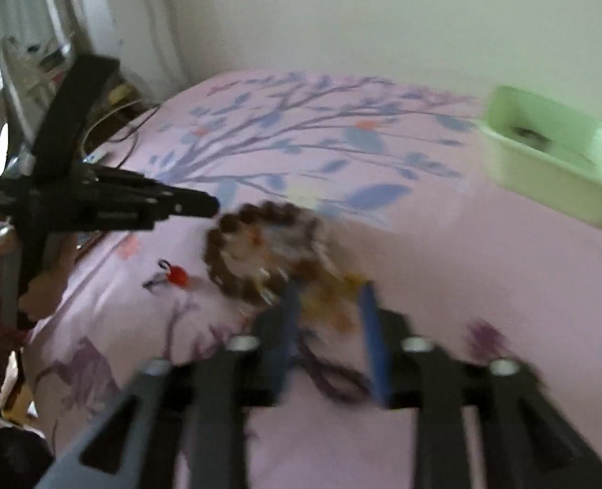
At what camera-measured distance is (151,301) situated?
0.20 m

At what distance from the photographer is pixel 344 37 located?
0.35 meters

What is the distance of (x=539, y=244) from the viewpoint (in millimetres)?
159

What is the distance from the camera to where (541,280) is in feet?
0.47

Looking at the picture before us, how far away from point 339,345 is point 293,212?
0.342ft

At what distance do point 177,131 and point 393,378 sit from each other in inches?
17.92

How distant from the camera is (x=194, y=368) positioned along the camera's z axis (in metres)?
0.07

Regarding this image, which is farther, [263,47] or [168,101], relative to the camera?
[168,101]

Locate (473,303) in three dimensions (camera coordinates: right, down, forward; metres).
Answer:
(0.103, 0.038, 0.150)

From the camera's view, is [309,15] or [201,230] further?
[309,15]

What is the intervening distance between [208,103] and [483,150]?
44.9cm

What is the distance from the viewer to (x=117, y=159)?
0.40 metres

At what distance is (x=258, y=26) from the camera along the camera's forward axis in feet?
1.39

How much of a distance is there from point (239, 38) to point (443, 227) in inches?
21.68

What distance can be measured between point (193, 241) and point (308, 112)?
0.23 m

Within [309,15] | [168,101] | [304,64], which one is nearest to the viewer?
[309,15]

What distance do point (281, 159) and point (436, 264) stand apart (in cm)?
18.5

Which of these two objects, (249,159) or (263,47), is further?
(263,47)

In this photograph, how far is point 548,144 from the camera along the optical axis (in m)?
0.22

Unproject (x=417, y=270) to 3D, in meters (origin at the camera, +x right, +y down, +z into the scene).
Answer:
(0.074, 0.017, 0.175)

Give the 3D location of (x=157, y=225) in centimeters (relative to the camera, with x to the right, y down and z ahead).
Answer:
(-14.4, -1.7, 26.1)

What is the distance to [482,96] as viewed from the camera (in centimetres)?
28.5

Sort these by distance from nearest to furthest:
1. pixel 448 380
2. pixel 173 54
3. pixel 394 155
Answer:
1. pixel 448 380
2. pixel 394 155
3. pixel 173 54
